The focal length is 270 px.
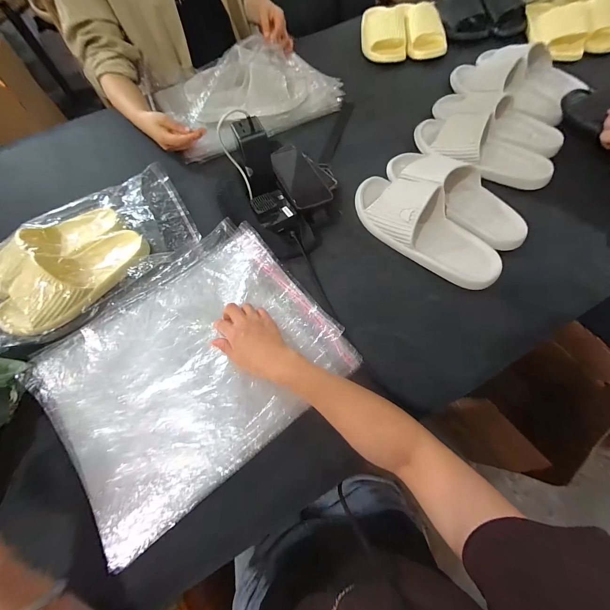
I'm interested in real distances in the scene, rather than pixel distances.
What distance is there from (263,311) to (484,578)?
0.36 m

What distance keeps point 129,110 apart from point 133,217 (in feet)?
1.12

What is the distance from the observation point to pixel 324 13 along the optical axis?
1241 mm

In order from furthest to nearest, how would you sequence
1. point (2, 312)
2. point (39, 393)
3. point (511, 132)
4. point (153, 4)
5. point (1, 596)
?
point (153, 4), point (511, 132), point (2, 312), point (39, 393), point (1, 596)

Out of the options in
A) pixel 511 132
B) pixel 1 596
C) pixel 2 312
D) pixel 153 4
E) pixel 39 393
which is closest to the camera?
pixel 1 596

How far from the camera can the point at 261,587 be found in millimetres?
474

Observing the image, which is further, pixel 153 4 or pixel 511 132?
pixel 153 4

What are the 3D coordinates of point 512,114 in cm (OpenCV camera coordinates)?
(45.1, -41.5, 59.0)

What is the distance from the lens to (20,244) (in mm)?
467

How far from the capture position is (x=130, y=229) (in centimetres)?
50.7

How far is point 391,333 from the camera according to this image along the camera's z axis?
0.44m

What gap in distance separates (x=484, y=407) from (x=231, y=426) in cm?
72.6

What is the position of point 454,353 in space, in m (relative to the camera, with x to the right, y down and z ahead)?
(0.233, 0.076, 0.423)

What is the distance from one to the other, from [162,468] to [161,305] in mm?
243

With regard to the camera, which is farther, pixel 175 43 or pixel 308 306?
pixel 175 43

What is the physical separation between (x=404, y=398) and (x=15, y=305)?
2.129ft

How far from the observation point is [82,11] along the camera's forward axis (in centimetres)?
64.8

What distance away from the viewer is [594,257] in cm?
45.6

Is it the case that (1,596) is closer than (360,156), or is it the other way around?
(1,596)

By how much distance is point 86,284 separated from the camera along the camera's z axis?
0.46 metres

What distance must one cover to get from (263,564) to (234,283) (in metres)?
0.52

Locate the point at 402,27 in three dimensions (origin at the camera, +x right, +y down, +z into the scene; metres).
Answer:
(0.265, -0.750, 0.732)

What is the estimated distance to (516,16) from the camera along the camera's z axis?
773mm
